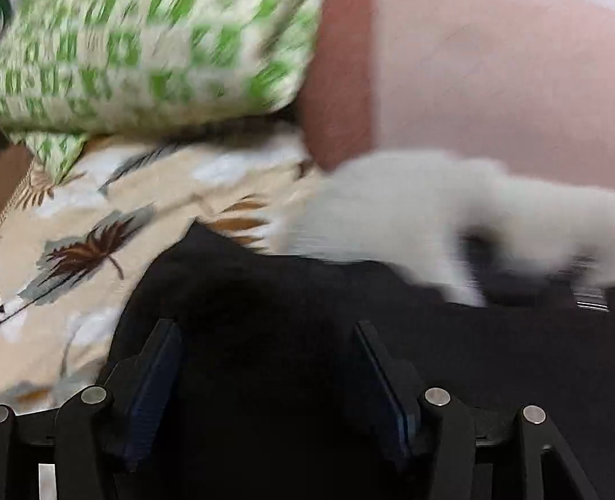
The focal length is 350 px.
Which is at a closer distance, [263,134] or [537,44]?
[537,44]

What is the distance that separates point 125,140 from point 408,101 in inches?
13.61

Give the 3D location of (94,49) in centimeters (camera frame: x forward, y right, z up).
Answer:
(25.0, -19.9, 19.3)

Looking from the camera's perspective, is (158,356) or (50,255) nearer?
(158,356)

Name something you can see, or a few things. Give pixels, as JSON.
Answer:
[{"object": "black fur-collared coat", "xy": [517, 374]}]

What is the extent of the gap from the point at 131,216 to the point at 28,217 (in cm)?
18.8

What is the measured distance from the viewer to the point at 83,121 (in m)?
0.332

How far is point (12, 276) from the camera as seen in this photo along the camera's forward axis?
0.294m

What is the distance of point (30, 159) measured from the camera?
40.0 cm

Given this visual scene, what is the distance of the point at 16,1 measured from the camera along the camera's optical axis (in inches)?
16.28

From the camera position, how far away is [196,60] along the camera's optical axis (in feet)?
0.773

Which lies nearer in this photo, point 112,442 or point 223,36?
point 112,442

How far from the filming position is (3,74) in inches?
11.74

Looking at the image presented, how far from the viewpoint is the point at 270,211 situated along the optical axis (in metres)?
0.332

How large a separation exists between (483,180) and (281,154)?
8.83 inches

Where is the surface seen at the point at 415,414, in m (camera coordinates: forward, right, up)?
(0.072, 0.026, -0.038)

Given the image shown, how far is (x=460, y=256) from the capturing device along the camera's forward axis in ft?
0.663

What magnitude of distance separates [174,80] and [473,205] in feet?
0.836
